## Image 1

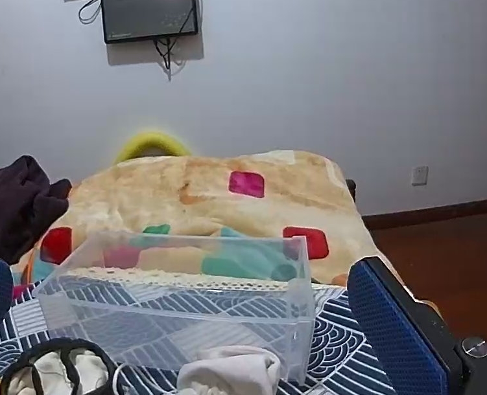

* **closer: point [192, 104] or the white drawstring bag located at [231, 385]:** the white drawstring bag located at [231, 385]
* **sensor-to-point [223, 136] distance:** 1.7 m
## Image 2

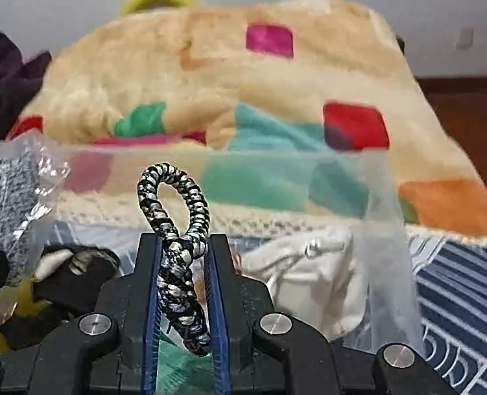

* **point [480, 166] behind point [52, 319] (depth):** 1.1 m
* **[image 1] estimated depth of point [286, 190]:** 0.9 m
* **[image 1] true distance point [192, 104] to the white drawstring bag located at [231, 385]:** 1.5 m
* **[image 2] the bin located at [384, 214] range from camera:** 0.2 m
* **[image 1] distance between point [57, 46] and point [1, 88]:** 0.3 m
